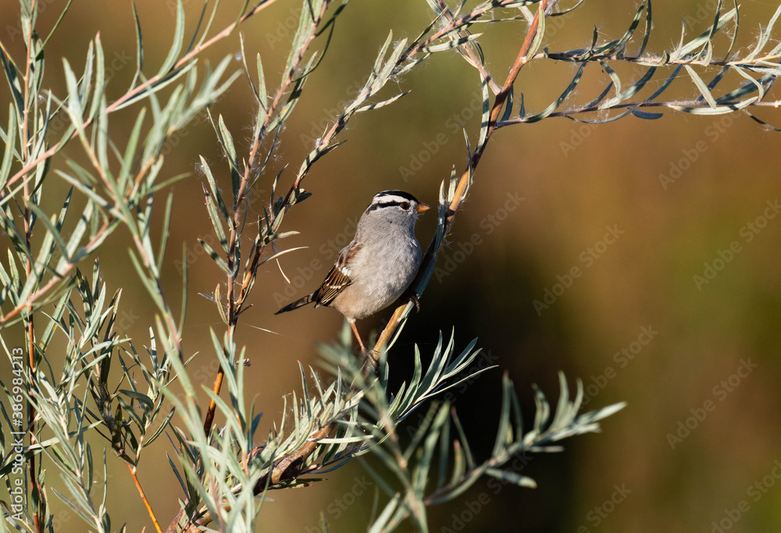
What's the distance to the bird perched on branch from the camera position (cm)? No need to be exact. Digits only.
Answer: 44
